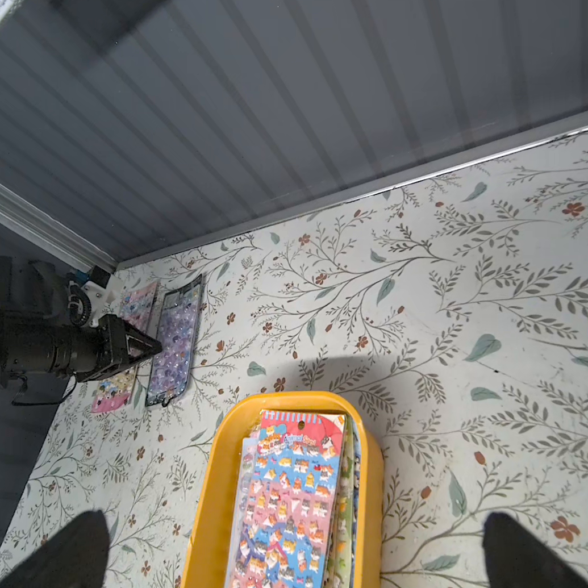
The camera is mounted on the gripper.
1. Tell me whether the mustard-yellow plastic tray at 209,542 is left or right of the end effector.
Looks like left.
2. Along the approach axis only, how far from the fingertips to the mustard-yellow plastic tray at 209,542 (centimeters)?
Something like 16.0cm.
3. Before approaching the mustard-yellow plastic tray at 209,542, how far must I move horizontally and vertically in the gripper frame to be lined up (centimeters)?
You'd move 8.0cm to the left and 23.4cm down.
